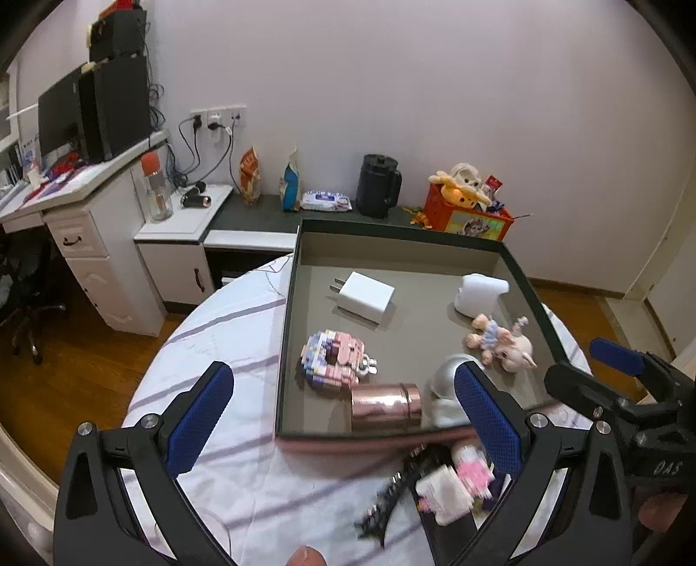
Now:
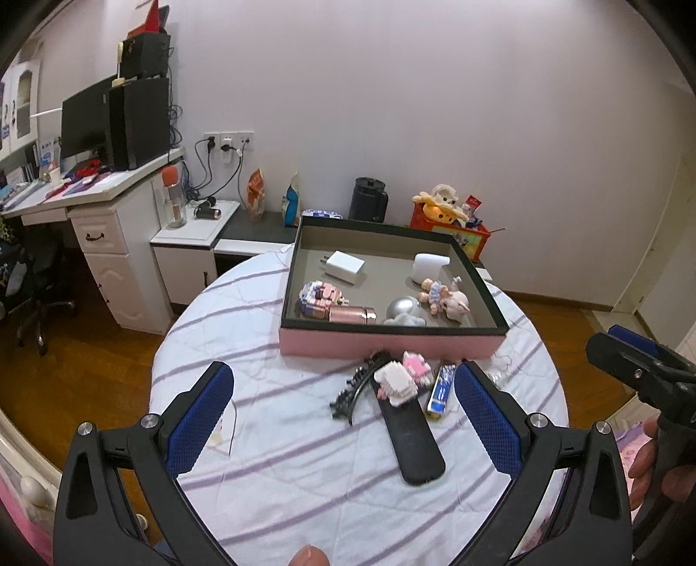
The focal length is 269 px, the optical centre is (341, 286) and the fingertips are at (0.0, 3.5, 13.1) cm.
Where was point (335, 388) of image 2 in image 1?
[360, 500]
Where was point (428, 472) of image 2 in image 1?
out of view
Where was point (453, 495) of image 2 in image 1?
out of view
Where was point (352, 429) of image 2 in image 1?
[383, 549]
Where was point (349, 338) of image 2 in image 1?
[382, 441]
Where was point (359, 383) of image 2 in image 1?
[394, 495]
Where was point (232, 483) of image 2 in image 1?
out of view
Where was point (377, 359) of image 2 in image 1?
[420, 462]
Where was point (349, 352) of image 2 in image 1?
[380, 449]
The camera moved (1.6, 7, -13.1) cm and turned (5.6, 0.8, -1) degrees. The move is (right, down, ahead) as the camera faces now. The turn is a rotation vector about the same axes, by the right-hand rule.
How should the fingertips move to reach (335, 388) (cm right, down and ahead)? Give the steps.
In image 1: (360, 500)
Lens distortion: too large to triangulate
Depth ≈ 27.4 cm
Right of the camera ≈ -0.7 cm
Down from the camera ≈ 11.0 cm
From the fingertips = (right, down, depth) − fingertips = (-0.7, 11.0, 27.4) − (0.0, 3.5, 13.1) = (-0.7, 7.5, 14.3) cm
If I closed now, would that point be between the fingertips? no
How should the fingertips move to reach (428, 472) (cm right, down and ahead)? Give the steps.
In image 1: out of view, so can't triangulate
Depth ≈ 20.2 cm
Right of the camera ≈ 8.4 cm
Down from the camera ≈ 17.8 cm
From the fingertips = (right, down, depth) − fingertips = (8.4, 17.8, 20.2) − (0.0, 3.5, 13.1) = (8.4, 14.3, 7.1) cm
If I closed now, would that point be between the fingertips? no
